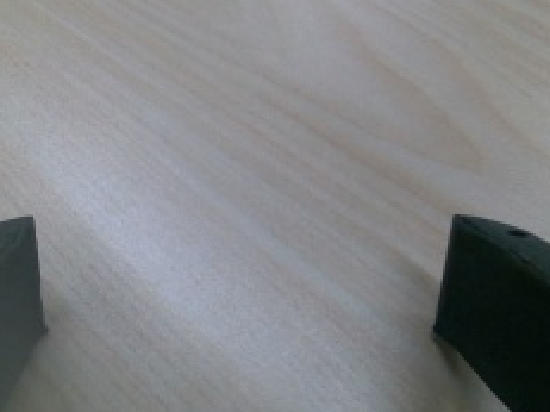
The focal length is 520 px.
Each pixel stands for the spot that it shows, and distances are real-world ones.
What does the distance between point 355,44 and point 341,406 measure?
9.4 centimetres

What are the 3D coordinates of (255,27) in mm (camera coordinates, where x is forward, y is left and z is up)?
(144, 6, 49)

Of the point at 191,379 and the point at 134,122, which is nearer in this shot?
the point at 191,379

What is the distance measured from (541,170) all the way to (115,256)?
0.099 m

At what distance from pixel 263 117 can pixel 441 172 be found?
0.043 meters

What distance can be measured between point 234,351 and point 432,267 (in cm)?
4.5

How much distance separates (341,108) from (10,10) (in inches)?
3.79

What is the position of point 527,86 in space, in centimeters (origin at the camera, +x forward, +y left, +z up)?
(14.3, -6.3, 3.0)

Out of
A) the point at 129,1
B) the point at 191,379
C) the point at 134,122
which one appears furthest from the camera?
the point at 129,1

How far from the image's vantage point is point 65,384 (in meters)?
0.091

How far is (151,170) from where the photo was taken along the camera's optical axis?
0.385 ft

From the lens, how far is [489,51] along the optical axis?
0.149 meters

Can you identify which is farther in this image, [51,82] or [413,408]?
[51,82]

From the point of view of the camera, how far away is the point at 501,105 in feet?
0.457

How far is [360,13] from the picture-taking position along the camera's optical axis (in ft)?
0.497

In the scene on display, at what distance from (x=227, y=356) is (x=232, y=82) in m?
0.070

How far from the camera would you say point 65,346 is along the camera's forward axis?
3.73 inches

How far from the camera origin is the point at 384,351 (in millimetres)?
103

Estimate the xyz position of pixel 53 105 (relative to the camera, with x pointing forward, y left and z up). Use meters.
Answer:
(0.123, 0.055, 0.025)

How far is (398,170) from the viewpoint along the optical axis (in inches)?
4.94

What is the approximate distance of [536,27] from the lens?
0.510 feet

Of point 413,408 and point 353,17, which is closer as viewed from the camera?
point 413,408

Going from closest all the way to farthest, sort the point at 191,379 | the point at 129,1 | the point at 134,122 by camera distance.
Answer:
the point at 191,379, the point at 134,122, the point at 129,1
